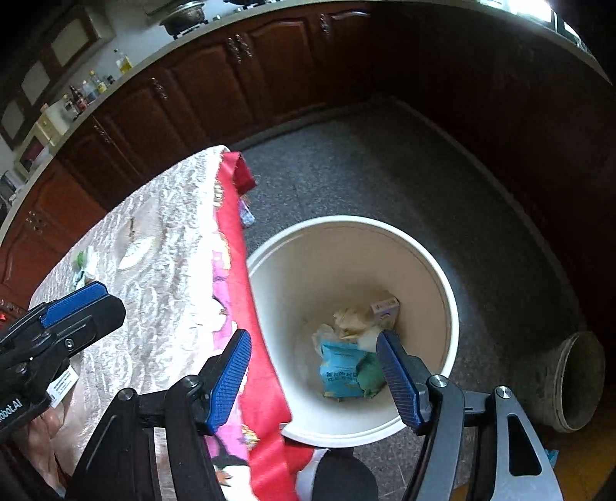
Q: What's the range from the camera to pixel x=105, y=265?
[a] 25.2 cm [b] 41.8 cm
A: [a] 25.2 cm
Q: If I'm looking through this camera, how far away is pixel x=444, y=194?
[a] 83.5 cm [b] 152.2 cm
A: [a] 83.5 cm
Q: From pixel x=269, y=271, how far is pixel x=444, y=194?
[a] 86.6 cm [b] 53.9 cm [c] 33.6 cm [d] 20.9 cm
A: [a] 86.6 cm
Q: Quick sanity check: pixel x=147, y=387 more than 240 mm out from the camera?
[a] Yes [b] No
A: [b] No
